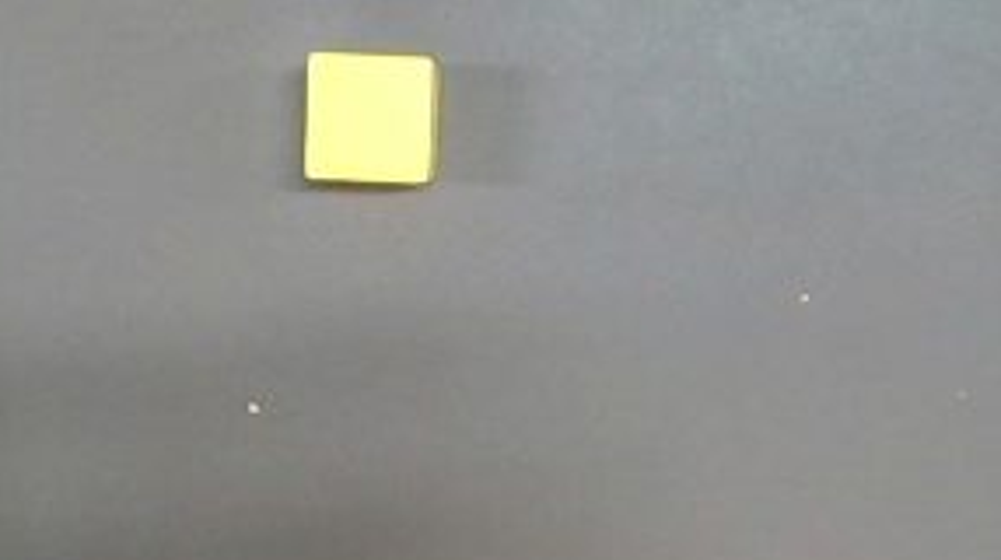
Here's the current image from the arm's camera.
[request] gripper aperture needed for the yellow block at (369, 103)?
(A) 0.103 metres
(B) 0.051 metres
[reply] (B)
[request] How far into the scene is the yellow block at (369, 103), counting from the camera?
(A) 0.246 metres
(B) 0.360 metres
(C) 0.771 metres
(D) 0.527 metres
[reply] (D)
